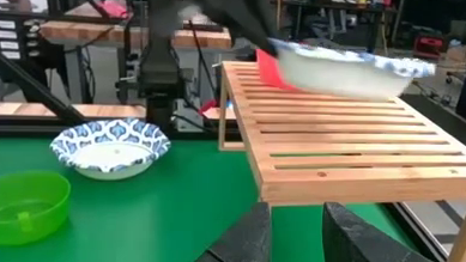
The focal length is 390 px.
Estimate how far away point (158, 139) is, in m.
0.614
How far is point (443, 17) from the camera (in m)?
2.235
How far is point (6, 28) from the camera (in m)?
1.250
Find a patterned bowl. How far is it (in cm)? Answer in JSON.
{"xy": [110, 148], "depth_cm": 59.2}
